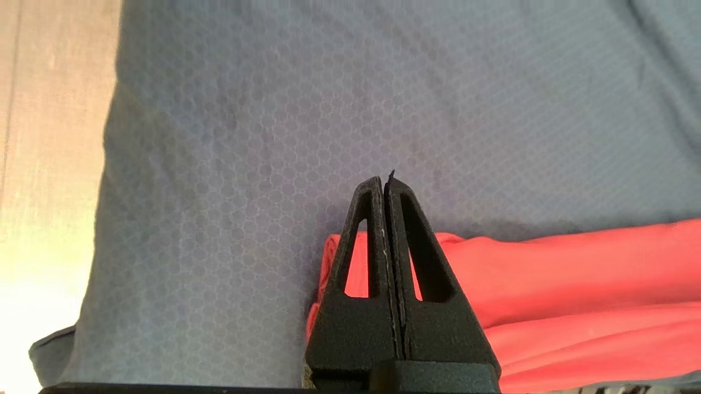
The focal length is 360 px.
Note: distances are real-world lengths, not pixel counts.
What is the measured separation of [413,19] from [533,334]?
221 mm

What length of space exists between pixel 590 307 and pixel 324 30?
0.912 ft

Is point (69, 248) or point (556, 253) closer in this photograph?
point (556, 253)

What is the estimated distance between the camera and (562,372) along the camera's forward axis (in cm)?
27.3

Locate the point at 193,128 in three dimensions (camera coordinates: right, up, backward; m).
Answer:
(-0.083, 0.039, -0.187)

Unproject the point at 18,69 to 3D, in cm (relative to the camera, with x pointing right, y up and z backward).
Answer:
(-58.0, 23.3, -62.1)

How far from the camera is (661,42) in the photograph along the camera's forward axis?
31.4 centimetres

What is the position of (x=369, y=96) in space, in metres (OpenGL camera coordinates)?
(0.012, 0.063, -0.211)

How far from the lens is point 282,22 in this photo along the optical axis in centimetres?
19.4

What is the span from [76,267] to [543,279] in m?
0.766

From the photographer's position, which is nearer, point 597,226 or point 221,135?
point 221,135

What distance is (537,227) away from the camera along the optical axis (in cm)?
26.3

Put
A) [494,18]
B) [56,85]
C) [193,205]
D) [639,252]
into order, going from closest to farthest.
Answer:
[193,205] → [494,18] → [639,252] → [56,85]

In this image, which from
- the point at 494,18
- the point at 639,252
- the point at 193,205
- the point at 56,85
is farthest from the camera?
the point at 56,85

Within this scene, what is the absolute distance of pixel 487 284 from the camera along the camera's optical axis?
24.1 cm

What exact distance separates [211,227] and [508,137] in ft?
0.670

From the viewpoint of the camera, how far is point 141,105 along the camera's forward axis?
192mm

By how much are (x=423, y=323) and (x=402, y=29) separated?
0.630 ft

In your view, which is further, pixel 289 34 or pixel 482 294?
pixel 482 294

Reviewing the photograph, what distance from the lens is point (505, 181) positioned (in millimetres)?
251

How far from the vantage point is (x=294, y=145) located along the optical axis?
0.643 ft

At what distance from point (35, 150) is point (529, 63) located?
784 millimetres

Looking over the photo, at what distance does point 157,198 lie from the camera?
19.0 cm
